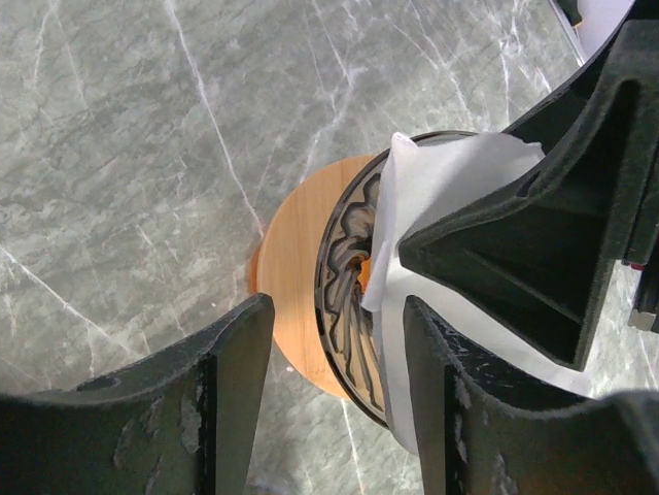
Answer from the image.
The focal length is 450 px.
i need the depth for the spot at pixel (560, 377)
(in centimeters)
15.8 cm.
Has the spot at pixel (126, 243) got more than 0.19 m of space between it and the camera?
Yes.
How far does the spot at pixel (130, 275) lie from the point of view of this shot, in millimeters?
308 mm.
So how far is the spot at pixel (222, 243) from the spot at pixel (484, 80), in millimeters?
292 mm.
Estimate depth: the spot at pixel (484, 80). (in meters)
0.422 m.
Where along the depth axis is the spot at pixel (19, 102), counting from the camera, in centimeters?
29.4 cm.
